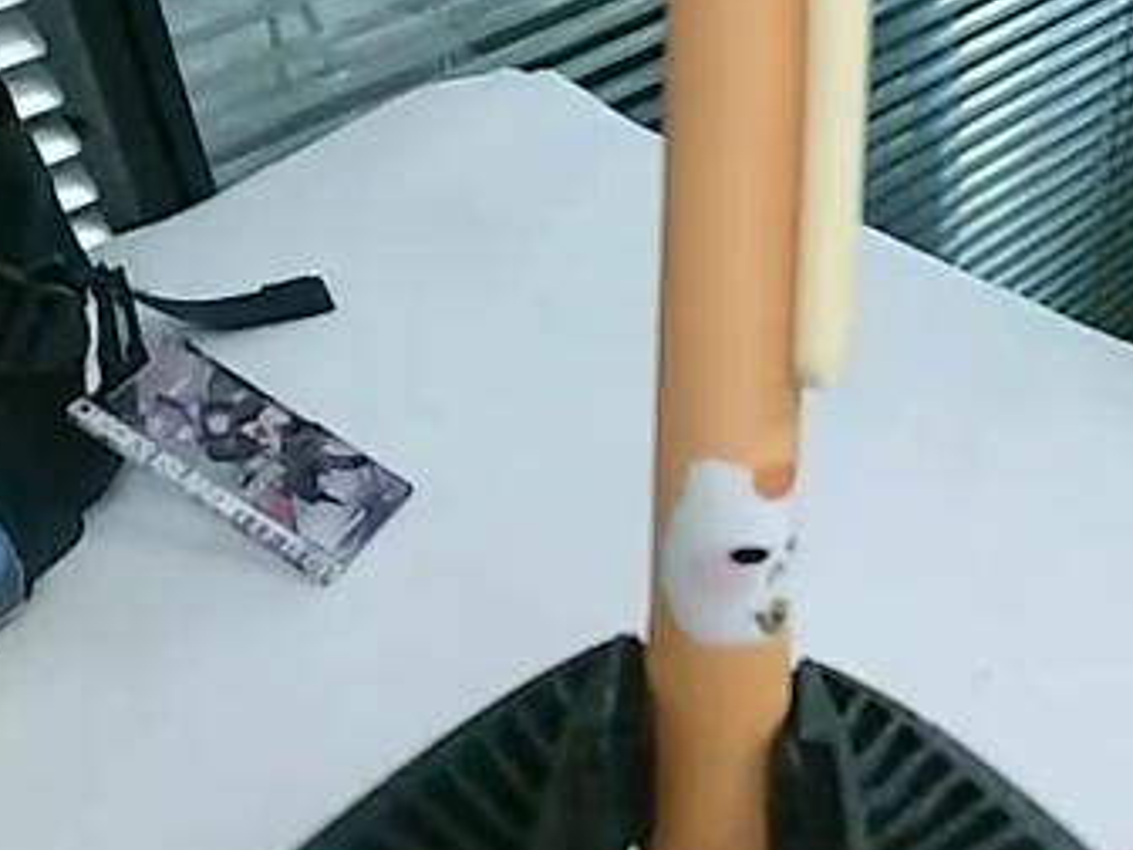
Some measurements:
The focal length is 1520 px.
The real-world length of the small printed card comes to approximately 89 millimetres.
